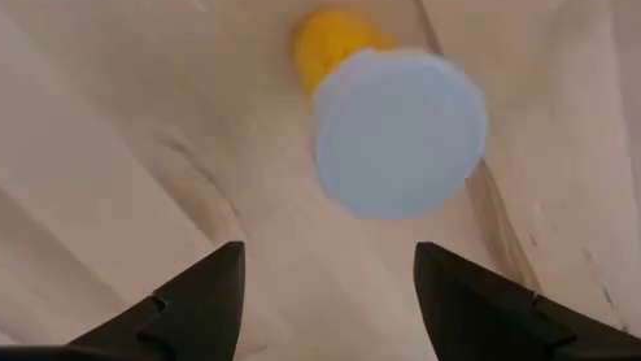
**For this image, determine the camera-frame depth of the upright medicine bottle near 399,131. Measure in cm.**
Roughly 6.2 centimetres from the viewpoint.

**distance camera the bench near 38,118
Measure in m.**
Depth: 0.116 metres.

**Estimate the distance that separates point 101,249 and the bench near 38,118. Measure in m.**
~0.049 metres

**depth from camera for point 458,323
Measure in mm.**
Somewhere near 85 millimetres.

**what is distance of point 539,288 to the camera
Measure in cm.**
Close to 17.2 centimetres.

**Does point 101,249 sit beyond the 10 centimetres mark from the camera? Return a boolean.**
True

